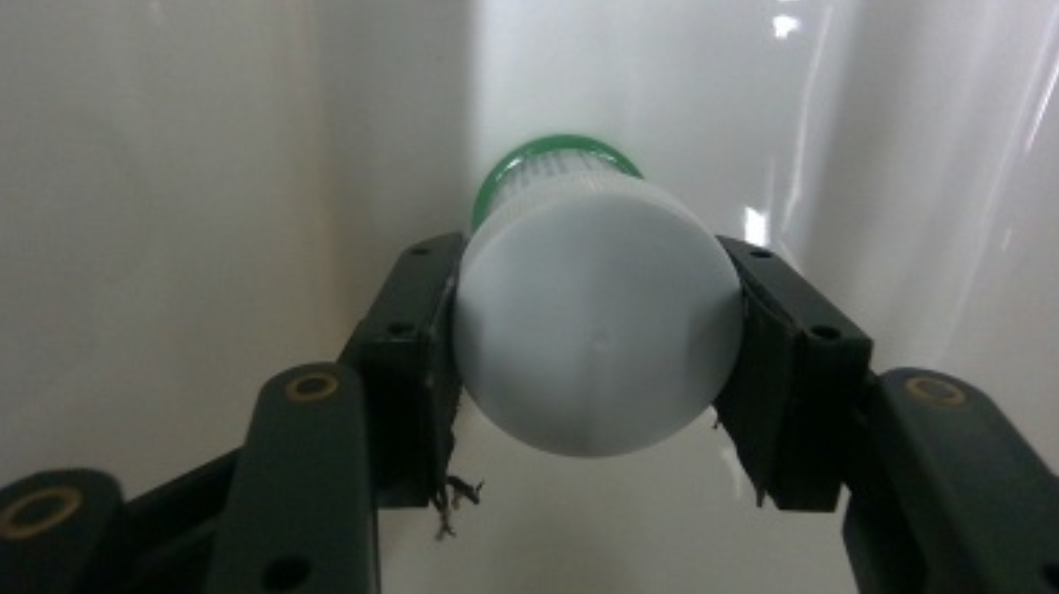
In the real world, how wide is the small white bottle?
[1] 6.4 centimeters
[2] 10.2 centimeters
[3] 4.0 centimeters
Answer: [3] 4.0 centimeters
